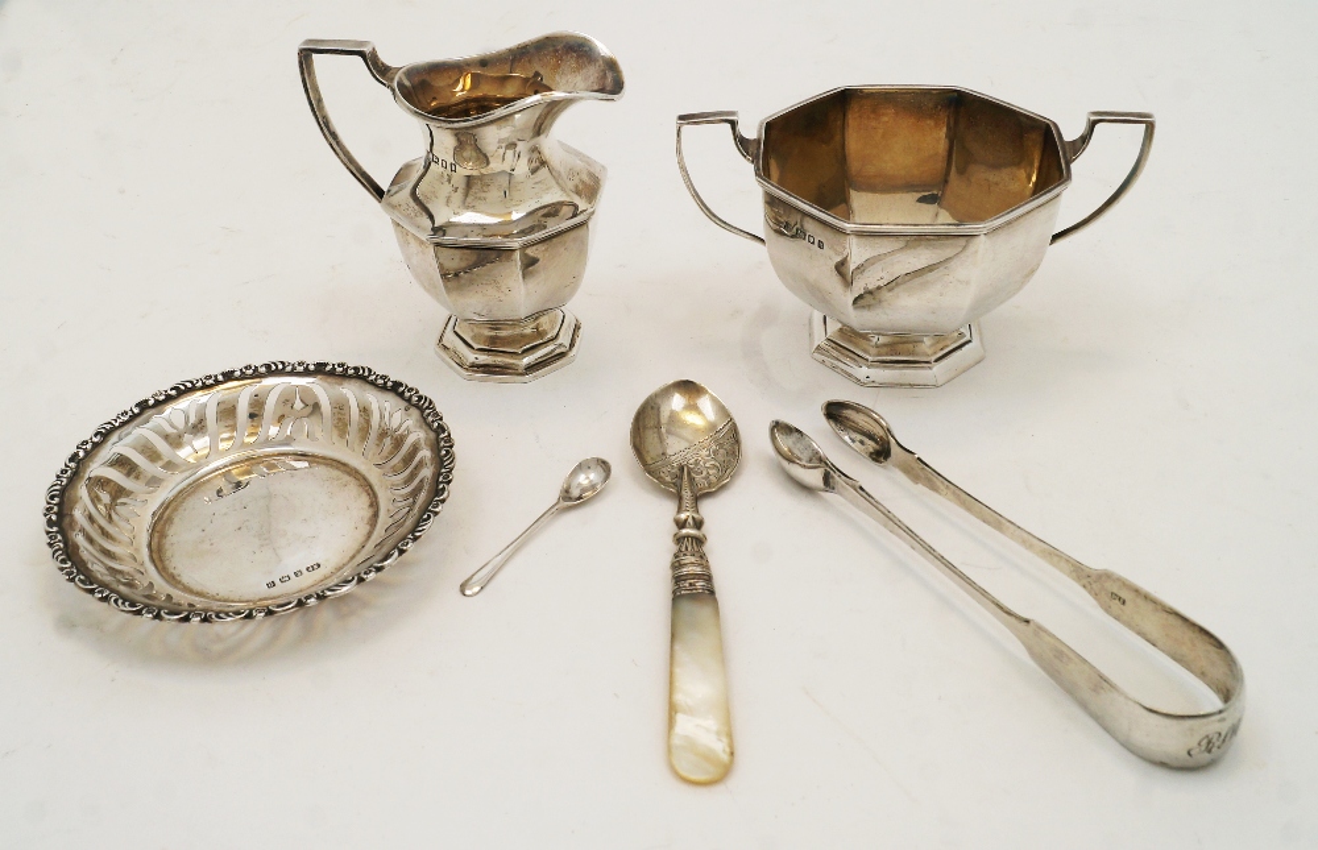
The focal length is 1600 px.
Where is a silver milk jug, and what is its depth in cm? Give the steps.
Position in the image: (490, 194)
Endpoints: (467, 57), (522, 381)
Size in the image = sqrt((522 - 467)^2 + (381 - 57)^2) = 329 px
Actual size: about 9.7 cm
Depth = focal length * actual size / size in the image = 1600 * 9.7 / 329 = 47.2 cm
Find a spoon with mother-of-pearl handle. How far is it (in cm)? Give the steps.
Position in the image: (695, 650)
Endpoints: (683, 381), (703, 784)
Size in the image = sqrt((703 - 683)^2 + (784 - 381)^2) = 403 px
Actual size: about 10.7 cm
Depth = focal length * actual size / size in the image = 1600 * 10.7 / 403 = 42.5 cm
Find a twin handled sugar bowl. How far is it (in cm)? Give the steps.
Position in the image: (907, 216)
Endpoints: (717, 224), (1136, 177)
Size in the image = sqrt((1136 - 717)^2 + (224 - 177)^2) = 422 px
Actual size: about 13.1 cm
Depth = focal length * actual size / size in the image = 1600 * 13.1 / 422 = 49.7 cm
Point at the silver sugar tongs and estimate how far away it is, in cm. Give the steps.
Position in the image: (1031, 634)
Endpoints: (774, 425), (1232, 737)
Size in the image = sqrt((1232 - 774)^2 + (737 - 425)^2) = 554 px
Actual size: about 13.7 cm
Depth = focal length * actual size / size in the image = 1600 * 13.7 / 554 = 39.6 cm
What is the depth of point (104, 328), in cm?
53.5
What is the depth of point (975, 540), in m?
0.441
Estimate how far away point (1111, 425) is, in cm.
47.8
